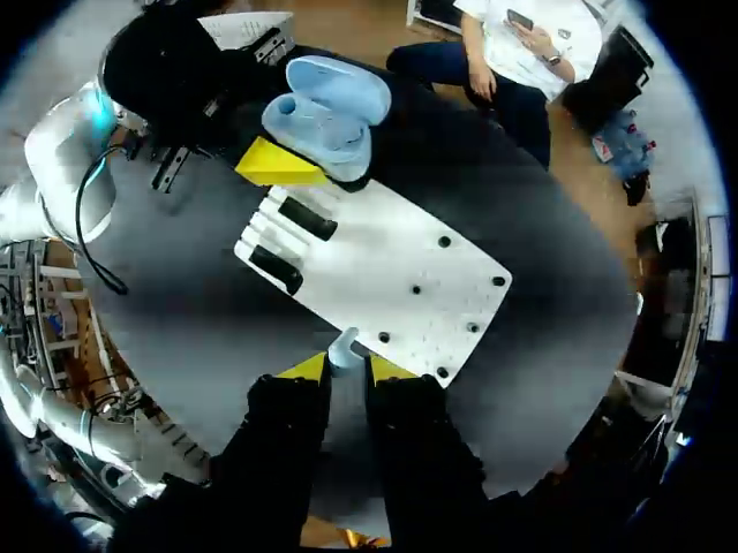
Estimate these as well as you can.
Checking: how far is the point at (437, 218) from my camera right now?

26.3 centimeters.

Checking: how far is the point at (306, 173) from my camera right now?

10.1 centimeters.

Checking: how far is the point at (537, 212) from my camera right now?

25.7 centimeters.

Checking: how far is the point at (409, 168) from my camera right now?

26.7 centimeters.

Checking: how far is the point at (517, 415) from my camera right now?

24.5 centimeters.

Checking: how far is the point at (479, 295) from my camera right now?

24.9 centimeters.

